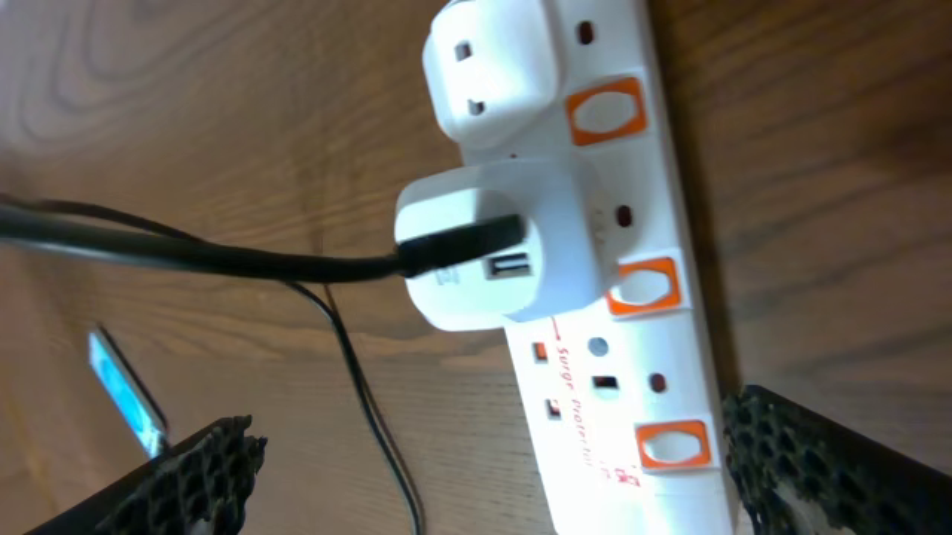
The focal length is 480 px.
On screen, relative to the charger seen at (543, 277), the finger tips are lower.
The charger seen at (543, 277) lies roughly 0.05 m from the fingertips.
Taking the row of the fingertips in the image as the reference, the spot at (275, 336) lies above it.
